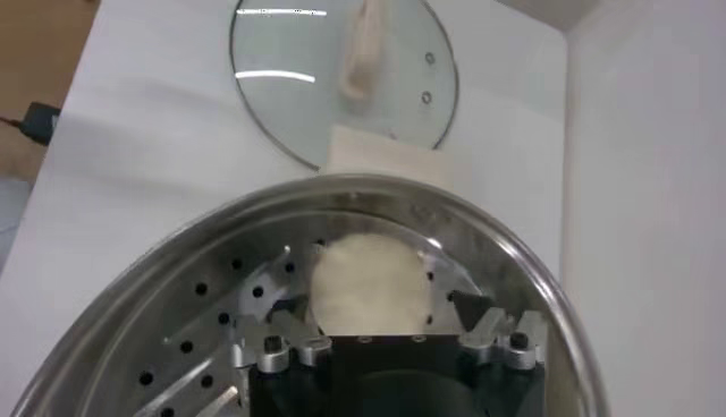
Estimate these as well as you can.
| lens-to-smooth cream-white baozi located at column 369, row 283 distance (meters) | 0.251 |
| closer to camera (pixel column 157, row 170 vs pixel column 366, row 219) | pixel column 366, row 219 |
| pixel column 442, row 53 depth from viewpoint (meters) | 0.501 |
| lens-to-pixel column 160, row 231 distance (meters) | 0.358 |
